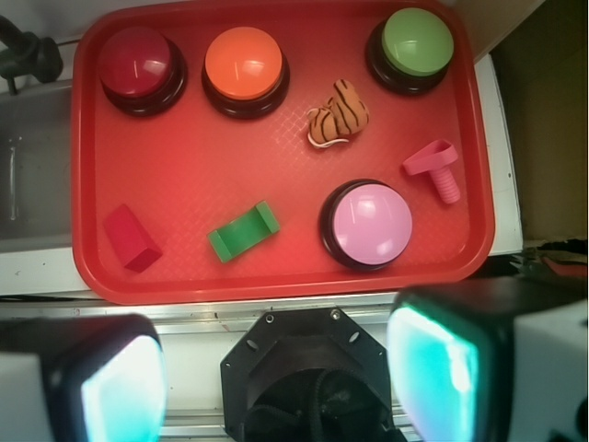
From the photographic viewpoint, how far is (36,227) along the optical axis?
1.034 ft

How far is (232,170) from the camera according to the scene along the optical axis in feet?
1.031

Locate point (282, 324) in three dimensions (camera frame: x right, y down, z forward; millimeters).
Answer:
(3, 93, 284)

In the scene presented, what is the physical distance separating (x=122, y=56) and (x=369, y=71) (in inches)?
9.96

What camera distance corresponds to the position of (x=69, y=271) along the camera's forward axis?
1.022 feet

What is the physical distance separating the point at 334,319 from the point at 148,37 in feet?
1.068

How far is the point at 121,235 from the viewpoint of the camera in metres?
0.290

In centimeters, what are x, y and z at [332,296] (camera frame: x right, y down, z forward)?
(5.2, 7.0, 29.9)

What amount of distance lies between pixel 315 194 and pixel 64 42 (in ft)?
1.104

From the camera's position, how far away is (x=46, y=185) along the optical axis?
0.318 metres

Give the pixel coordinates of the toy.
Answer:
[340,112]

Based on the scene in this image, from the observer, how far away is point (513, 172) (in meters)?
0.322

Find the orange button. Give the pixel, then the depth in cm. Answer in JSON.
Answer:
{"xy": [244, 69], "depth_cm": 28.4}

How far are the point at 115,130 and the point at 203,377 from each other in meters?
0.273

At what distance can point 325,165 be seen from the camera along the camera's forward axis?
31.6cm

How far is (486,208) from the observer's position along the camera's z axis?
302 mm
